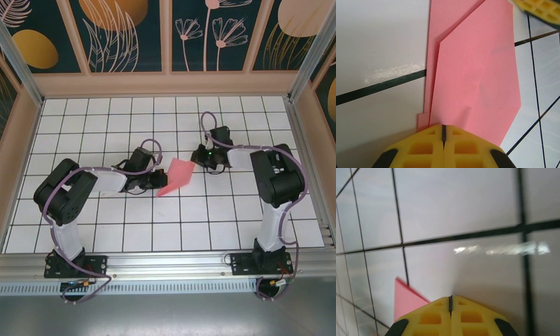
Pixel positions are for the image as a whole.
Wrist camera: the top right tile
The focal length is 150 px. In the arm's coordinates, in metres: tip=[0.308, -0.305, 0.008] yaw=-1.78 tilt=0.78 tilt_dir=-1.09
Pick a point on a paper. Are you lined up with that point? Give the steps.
Paper: at (480, 70)
Spot straight below the gripper: (440, 131)
Error right in the picture ≈ 0.039 m
Error up in the picture ≈ 0.040 m
Picture right, in the arm's axes = (cos(yaw), sin(yaw)) = (cos(-1.78), sin(-1.78)) = (-0.208, -0.978)
Picture up, in the arm's axes = (-sin(yaw), cos(yaw)) = (0.978, -0.208)
Move = error right × picture right + error up × picture up = 0.039 × (-0.208, -0.978) + 0.040 × (0.978, -0.208) = (0.031, -0.046) m
Target = tip + move = (0.308, -0.305) + (0.031, -0.046) = (0.339, -0.351) m
Length of the move = √(0.031² + (-0.046)²) = 0.055 m
Lined up (within 0.02 m)? 0.055 ≥ 0.02, so no
